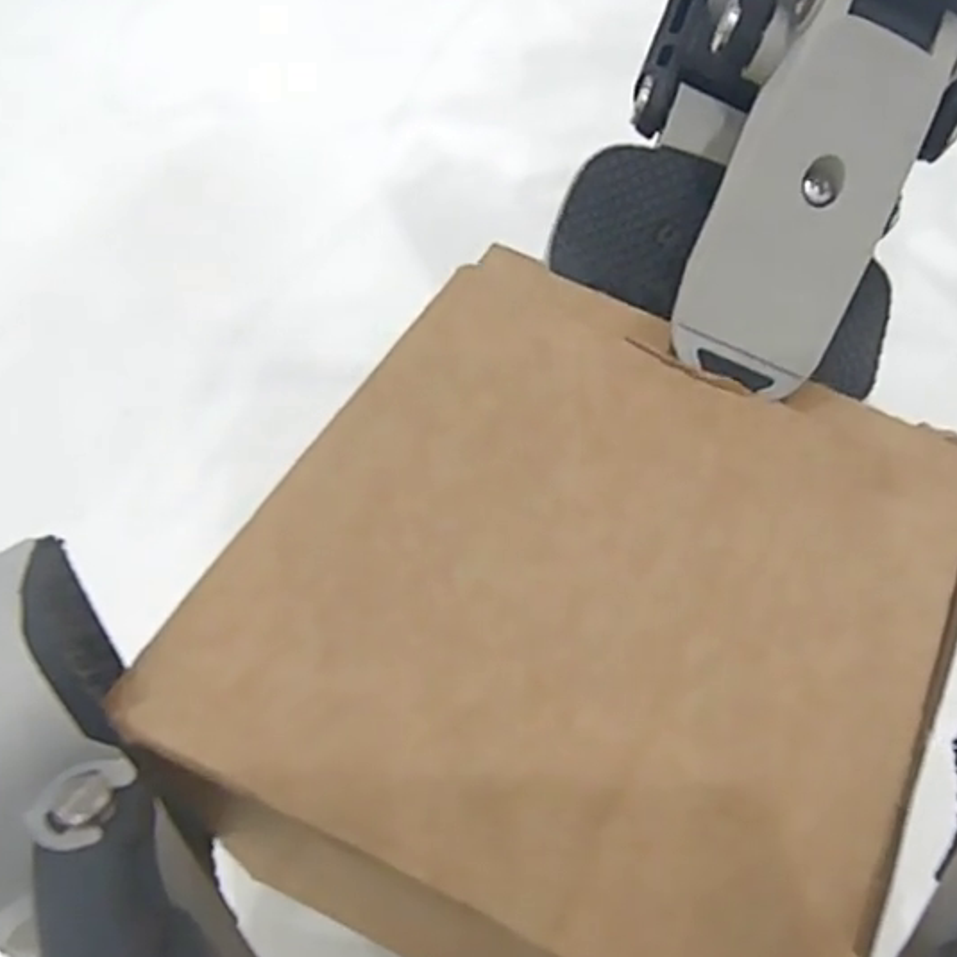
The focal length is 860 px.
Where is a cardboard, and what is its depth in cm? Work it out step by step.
Position in the image: (564, 677)
Opposite edges: (245, 528), (905, 802)
Apparent size = sqrt((905 - 245)**2 + (802 - 528)**2) = 715 px
Actual size ~ 8.3 cm
Distance = focal length * actual size / apparent size = 860 * 8.3 / 715 = 10.0 cm
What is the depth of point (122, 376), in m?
0.21
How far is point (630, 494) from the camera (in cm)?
11.1
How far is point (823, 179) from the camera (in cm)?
11.0
